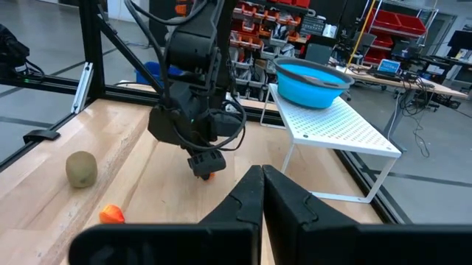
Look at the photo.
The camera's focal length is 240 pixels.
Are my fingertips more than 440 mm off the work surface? no
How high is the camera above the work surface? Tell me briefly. The camera is at 338 mm.
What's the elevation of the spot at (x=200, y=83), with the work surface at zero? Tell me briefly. Its height is 214 mm.
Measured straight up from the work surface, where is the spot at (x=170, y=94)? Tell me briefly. Its height is 208 mm.
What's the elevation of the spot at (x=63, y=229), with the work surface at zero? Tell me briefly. It's 0 mm up.
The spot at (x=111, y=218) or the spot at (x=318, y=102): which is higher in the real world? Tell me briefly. The spot at (x=318, y=102) is higher.
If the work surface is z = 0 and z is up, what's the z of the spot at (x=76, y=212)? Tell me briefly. Its height is 0 mm.
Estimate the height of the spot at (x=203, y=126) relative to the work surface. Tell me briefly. It's 132 mm up.
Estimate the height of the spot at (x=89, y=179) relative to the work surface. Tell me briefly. It's 20 mm up.
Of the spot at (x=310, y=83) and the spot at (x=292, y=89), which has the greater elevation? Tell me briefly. It's the spot at (x=310, y=83).
